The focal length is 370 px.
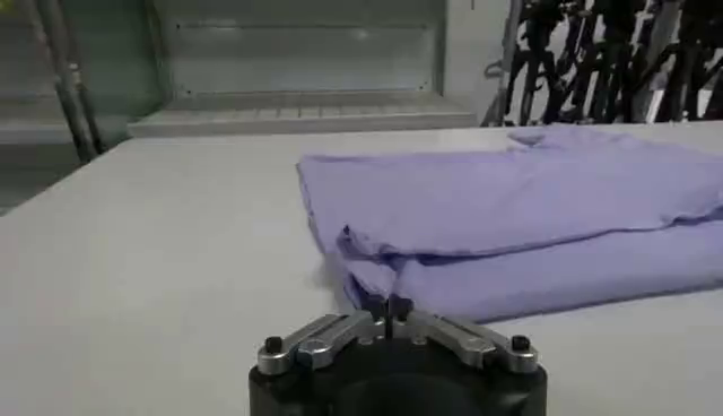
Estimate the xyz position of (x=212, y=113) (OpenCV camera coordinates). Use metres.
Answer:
(-0.414, -0.274, 1.028)

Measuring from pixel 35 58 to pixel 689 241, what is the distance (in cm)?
160.0

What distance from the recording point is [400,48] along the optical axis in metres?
1.26

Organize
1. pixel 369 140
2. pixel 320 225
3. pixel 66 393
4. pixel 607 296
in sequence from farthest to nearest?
pixel 369 140
pixel 320 225
pixel 607 296
pixel 66 393

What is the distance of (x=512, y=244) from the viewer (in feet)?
0.96

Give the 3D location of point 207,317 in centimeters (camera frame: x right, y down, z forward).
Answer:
(-9.6, 6.4, 22.9)

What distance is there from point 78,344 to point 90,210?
0.637ft

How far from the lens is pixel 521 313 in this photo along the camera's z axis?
0.774ft

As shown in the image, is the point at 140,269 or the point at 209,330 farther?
the point at 140,269

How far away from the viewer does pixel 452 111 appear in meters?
1.05

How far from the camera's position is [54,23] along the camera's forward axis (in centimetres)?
72.2

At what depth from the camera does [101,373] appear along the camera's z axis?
0.19 meters

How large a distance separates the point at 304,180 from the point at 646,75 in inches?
58.41

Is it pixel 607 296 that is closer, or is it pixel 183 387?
pixel 183 387

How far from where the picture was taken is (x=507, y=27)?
872 mm

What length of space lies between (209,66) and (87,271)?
111.2cm

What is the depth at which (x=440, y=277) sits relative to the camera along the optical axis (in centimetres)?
25.7

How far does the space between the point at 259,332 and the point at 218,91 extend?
47.57 inches

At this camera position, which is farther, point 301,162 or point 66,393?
point 301,162

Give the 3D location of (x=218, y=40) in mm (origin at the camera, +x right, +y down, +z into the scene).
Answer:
(-458, -549, 1179)

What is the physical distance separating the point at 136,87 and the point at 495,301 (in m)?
1.12

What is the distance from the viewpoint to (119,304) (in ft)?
0.78

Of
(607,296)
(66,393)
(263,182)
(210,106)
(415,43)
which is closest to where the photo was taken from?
(66,393)
